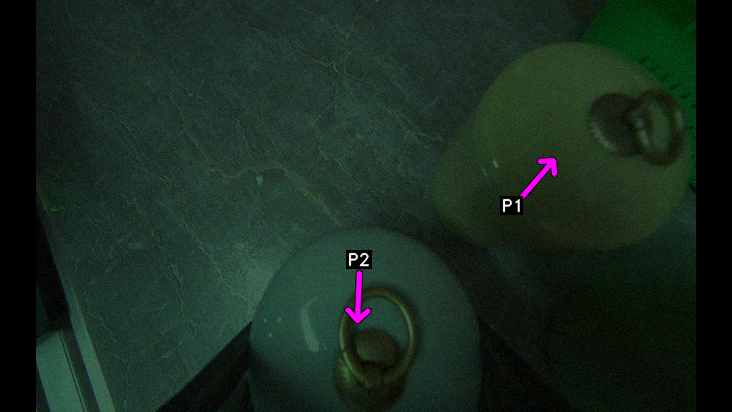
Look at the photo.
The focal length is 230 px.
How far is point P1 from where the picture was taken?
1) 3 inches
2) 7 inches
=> 1
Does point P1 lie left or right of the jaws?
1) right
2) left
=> 1
